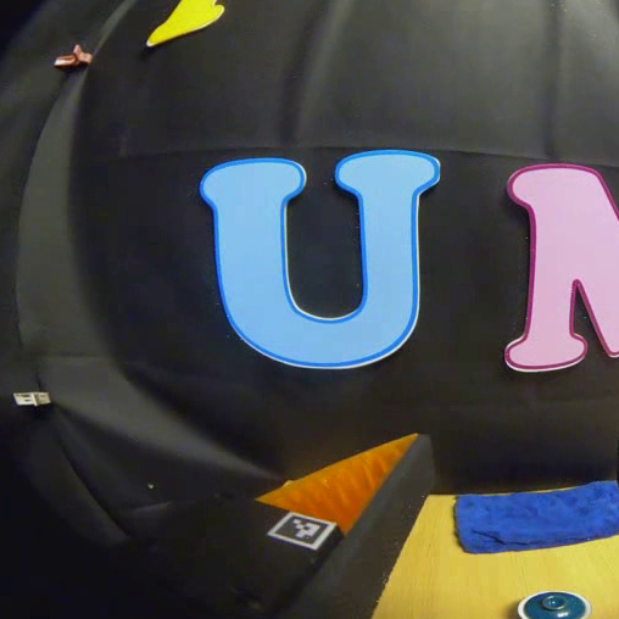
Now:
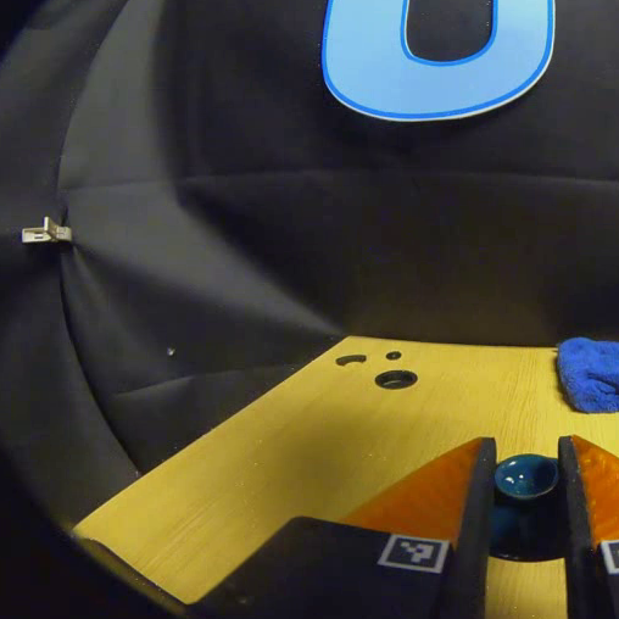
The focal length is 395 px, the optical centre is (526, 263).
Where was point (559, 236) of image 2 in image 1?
[440, 439]
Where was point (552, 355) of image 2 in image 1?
[452, 503]
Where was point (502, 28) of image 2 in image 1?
[372, 287]
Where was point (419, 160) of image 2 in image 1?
[320, 388]
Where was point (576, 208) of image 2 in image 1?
[451, 422]
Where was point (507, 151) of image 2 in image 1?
[389, 385]
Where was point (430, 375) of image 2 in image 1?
hidden
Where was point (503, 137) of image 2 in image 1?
[385, 375]
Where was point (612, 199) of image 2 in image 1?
[479, 414]
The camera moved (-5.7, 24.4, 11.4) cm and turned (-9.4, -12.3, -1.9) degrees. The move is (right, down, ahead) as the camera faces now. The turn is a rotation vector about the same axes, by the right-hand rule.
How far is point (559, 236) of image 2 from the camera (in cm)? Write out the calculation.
Match in image 1: (440, 439)
Lens distortion: too large to triangulate
Estimated depth: about 48.0 cm
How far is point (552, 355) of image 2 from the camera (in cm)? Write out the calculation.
Match in image 1: (452, 503)
Lens distortion: too large to triangulate
Estimated depth: about 55.4 cm
